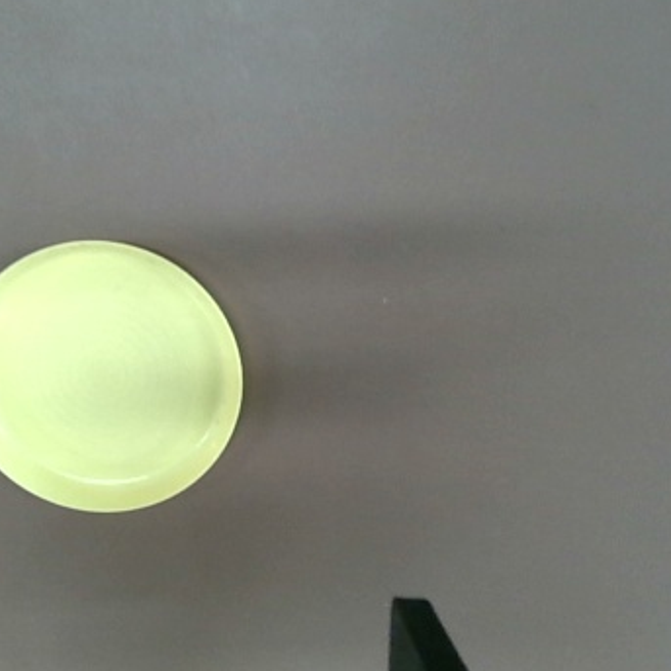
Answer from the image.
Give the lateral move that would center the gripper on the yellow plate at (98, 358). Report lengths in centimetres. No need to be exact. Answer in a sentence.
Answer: The lateral move that lines the hand up with the yellow plate at (98, 358) is 7 cm to the left.
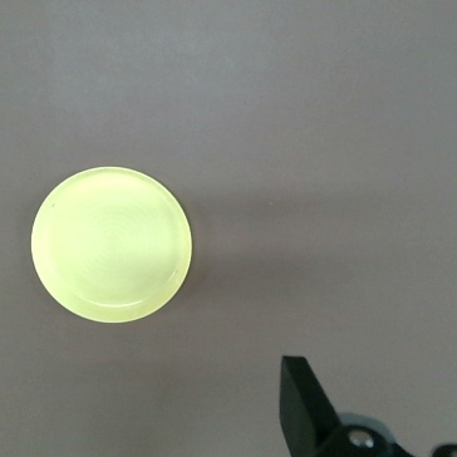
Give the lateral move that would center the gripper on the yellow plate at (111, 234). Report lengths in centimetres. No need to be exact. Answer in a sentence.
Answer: The lateral move that lines the hand up with the yellow plate at (111, 234) is 6 cm to the left.
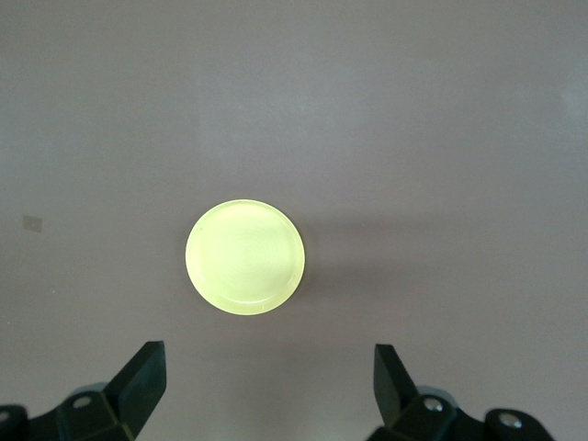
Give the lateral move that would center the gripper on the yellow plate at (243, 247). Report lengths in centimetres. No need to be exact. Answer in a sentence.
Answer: The lateral move that lines the hand up with the yellow plate at (243, 247) is 7 cm to the left.
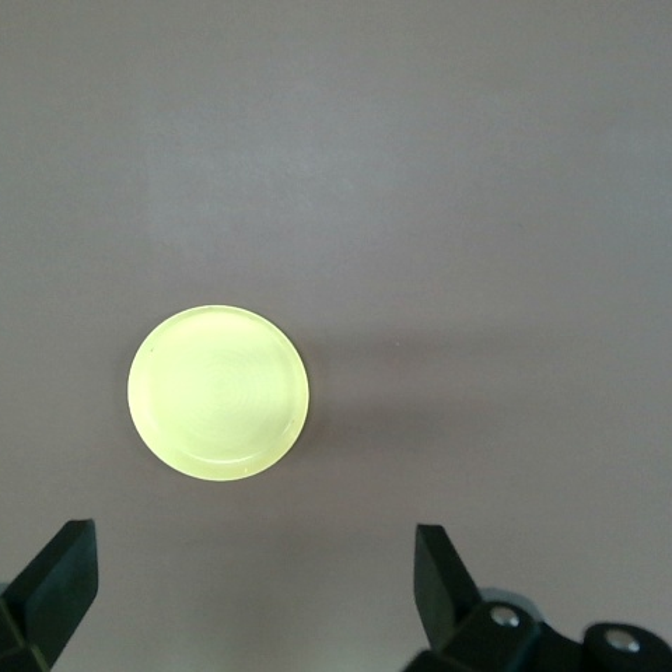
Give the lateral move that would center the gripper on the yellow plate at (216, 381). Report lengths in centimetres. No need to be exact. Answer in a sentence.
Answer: The lateral move that lines the hand up with the yellow plate at (216, 381) is 7 cm to the left.
